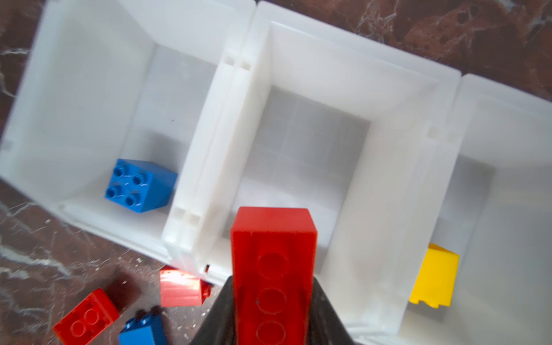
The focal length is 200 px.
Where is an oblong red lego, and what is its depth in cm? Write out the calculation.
Position in the image: (273, 248)
Edges: (232, 275), (313, 275)
Size in the image = 313 - 232 = 81 px
True size ≈ 3.1 cm
Distance = focal length · true size / size in the image = 200 · 3.1 / 81 = 7.7 cm
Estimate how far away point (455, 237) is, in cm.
18.0
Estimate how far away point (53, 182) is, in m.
0.14
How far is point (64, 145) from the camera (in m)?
0.14
